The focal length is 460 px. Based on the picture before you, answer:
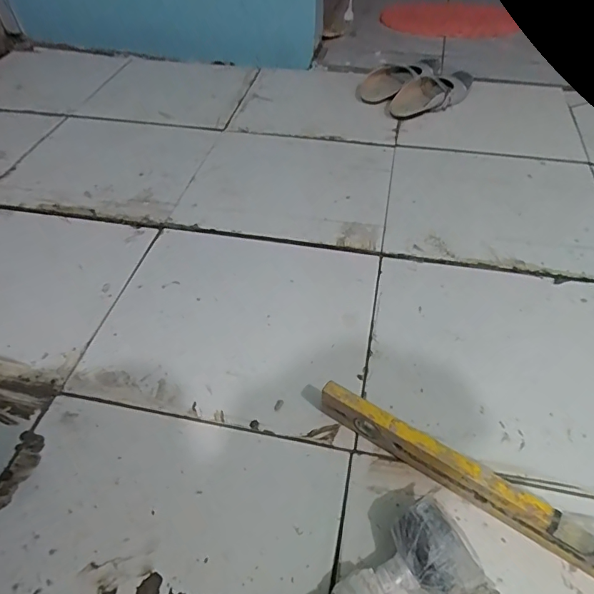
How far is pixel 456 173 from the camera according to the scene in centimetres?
95.5

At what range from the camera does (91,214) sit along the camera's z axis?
2.922 feet

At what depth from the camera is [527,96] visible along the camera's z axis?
1156mm

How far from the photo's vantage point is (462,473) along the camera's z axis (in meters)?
0.494

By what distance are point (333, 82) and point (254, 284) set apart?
0.893 m

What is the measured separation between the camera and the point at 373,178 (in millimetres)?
976

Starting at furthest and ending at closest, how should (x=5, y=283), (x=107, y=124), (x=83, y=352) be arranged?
(x=107, y=124) → (x=5, y=283) → (x=83, y=352)

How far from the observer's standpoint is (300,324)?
2.306 ft

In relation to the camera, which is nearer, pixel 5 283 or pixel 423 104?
pixel 5 283

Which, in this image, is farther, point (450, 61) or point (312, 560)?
point (450, 61)

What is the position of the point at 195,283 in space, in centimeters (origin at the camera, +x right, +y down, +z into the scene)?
(-16.8, -2.2, 75.4)

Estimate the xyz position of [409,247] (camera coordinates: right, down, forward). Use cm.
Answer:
(19.9, -8.8, 81.1)

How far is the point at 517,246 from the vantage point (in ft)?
2.634

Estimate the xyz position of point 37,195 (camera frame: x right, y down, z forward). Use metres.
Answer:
(-0.524, -0.204, 0.924)

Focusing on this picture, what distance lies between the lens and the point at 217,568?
1.568ft

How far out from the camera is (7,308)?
718 millimetres

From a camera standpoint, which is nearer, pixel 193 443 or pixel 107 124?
pixel 193 443

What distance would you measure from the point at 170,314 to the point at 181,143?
0.487 metres

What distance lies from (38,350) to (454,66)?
4.908 ft

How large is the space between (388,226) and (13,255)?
25.83 inches

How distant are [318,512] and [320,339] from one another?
24.4 cm

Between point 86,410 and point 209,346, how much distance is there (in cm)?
18.0

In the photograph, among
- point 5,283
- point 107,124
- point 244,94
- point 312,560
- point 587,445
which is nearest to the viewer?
point 312,560
